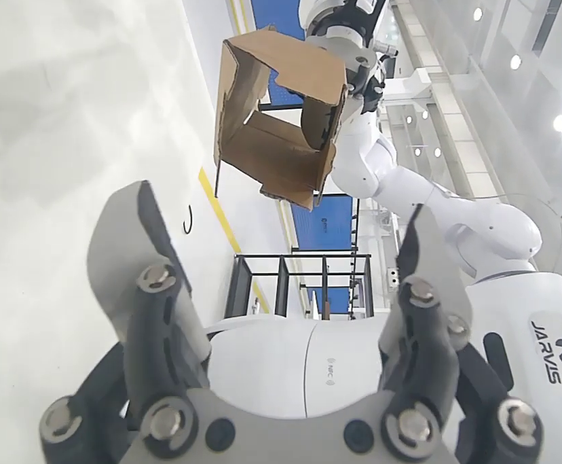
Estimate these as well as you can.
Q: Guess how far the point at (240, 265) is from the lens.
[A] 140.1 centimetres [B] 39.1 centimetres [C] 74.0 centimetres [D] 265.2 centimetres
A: D
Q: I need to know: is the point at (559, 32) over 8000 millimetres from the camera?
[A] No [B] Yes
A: A
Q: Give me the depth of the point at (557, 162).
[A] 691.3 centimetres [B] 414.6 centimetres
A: B
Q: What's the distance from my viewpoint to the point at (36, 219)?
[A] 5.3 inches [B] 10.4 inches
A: B
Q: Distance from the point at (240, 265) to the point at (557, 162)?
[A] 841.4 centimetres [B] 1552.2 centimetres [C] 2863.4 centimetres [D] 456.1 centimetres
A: D
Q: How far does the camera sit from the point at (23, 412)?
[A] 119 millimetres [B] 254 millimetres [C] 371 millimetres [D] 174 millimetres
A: B
